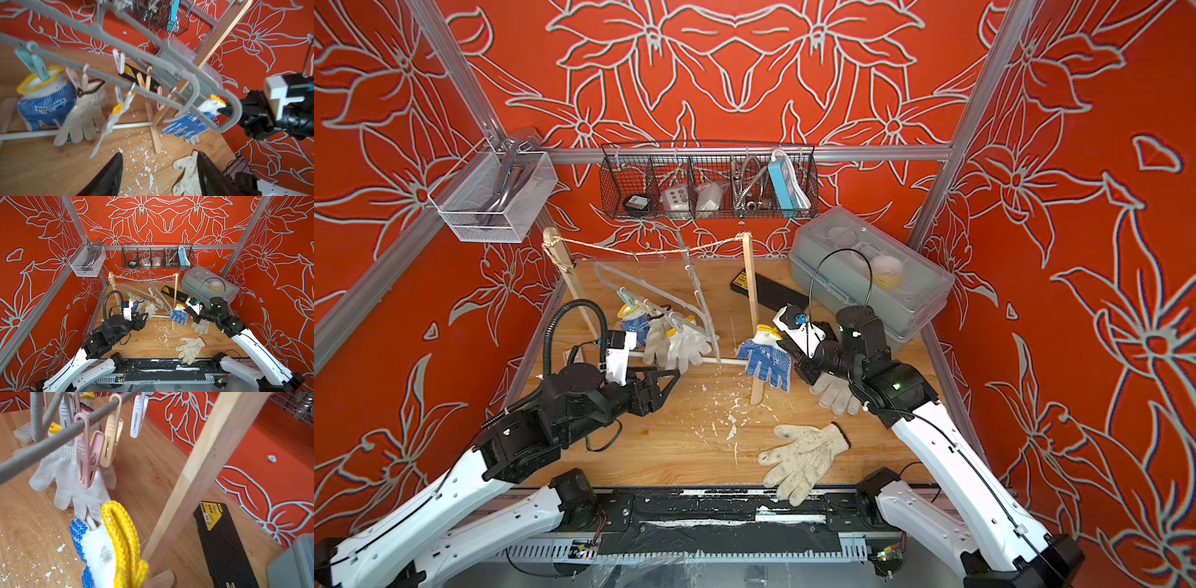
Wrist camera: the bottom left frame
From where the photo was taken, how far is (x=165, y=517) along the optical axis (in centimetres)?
18.5

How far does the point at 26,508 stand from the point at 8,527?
5.4 cm

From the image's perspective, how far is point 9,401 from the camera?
61.7 centimetres

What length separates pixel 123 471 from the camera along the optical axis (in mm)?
565

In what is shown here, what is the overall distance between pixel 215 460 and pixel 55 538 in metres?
0.359

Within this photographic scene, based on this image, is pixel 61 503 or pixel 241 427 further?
pixel 61 503

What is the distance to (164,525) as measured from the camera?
7.44 inches

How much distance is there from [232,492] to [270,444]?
0.506 ft

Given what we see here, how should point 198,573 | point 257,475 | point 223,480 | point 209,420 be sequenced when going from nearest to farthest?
point 209,420, point 198,573, point 257,475, point 223,480

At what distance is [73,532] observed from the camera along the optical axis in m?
0.123

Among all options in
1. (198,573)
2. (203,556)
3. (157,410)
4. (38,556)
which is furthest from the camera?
(157,410)

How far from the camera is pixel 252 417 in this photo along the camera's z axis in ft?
0.454

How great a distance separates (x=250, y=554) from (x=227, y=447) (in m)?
0.450

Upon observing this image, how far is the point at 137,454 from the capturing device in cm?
63.3

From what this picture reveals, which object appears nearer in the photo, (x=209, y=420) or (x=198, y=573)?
(x=209, y=420)

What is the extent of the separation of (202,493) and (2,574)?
14.43 inches

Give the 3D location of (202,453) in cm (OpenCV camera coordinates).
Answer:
(2.8, -2.2, 14.3)

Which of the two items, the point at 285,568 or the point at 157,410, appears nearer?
the point at 285,568

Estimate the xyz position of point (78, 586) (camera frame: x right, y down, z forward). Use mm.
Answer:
(-146, 167, 341)

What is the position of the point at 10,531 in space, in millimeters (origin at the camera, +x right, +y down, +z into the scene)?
(-300, 80, 354)

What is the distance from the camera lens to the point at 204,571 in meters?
0.454

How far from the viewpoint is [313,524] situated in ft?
1.790

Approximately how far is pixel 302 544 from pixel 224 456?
0.368 m
